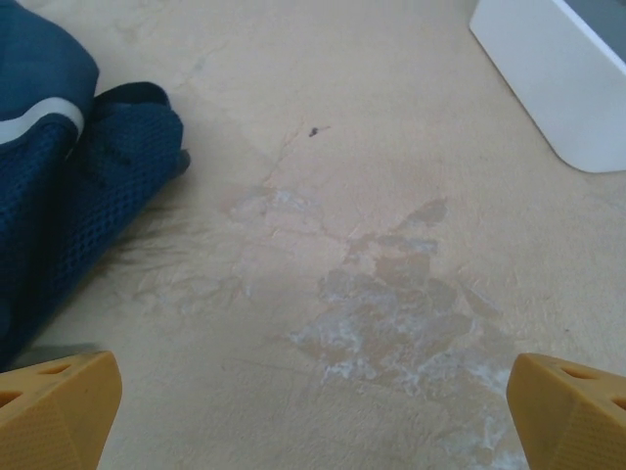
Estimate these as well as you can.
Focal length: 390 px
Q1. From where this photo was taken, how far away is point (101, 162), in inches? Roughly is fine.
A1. roughly 7 inches

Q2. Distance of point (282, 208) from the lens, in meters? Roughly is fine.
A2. roughly 0.21 meters

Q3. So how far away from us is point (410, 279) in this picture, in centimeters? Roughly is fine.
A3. roughly 19 centimeters

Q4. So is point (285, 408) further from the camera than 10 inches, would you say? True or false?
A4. false

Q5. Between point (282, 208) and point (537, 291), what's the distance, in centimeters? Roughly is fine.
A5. roughly 14 centimeters

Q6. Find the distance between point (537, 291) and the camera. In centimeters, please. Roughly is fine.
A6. roughly 19 centimeters

